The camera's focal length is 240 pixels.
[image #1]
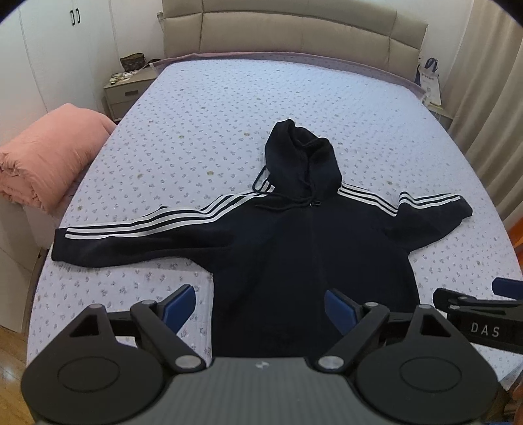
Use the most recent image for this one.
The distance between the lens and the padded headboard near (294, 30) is 1.202m.
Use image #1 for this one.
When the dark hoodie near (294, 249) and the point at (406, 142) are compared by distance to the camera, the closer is the dark hoodie near (294, 249).
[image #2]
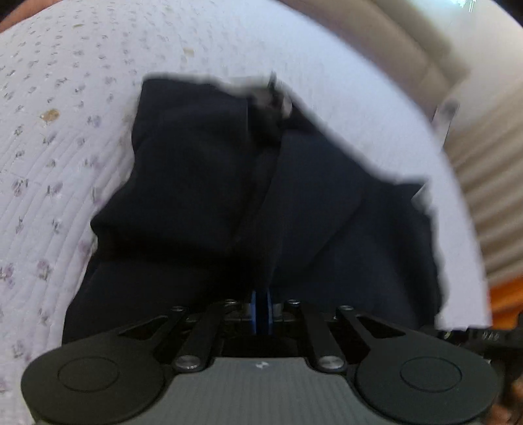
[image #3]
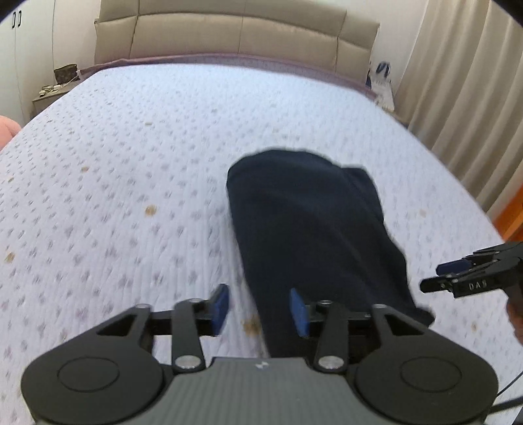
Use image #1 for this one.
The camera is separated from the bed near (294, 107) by 0.953m.
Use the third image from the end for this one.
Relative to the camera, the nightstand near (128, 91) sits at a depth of 1.400m.
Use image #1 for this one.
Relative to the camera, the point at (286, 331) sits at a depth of 0.446m.
